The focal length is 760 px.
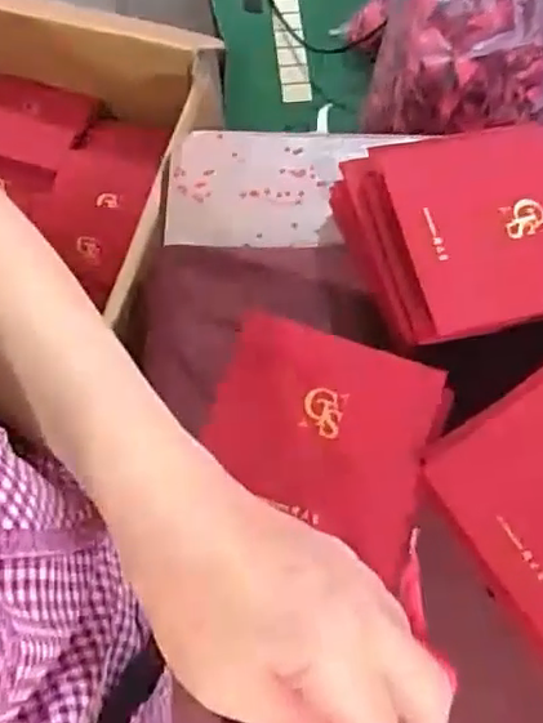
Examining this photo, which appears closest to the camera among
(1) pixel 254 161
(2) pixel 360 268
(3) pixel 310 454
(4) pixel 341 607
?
(4) pixel 341 607

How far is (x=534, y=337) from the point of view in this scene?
22.83 inches

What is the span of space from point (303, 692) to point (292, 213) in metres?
0.428

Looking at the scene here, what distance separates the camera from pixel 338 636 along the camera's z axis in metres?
0.260

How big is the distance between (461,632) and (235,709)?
30.6 centimetres

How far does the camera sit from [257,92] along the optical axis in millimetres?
972

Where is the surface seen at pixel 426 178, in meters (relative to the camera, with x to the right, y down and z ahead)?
(0.113, -0.135, 0.547)

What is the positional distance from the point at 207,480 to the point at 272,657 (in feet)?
0.214

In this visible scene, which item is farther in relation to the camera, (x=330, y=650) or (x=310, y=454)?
(x=310, y=454)

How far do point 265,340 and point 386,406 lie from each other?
0.093 metres

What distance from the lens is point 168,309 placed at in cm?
64.0

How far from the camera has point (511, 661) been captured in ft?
1.711

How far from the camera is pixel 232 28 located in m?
1.018

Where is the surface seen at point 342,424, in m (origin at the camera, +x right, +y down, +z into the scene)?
(0.047, 0.040, 0.515)

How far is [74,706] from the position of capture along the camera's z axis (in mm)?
286

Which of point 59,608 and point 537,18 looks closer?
point 59,608

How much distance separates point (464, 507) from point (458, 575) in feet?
0.275

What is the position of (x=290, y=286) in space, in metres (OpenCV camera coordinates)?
(0.016, -0.063, 0.619)

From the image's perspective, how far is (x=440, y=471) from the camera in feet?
1.620

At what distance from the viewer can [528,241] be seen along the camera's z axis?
526mm

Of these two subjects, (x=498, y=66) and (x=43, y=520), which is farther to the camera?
(x=498, y=66)

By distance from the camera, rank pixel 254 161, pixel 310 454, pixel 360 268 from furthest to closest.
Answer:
1. pixel 254 161
2. pixel 360 268
3. pixel 310 454

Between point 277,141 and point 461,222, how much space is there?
19.8cm
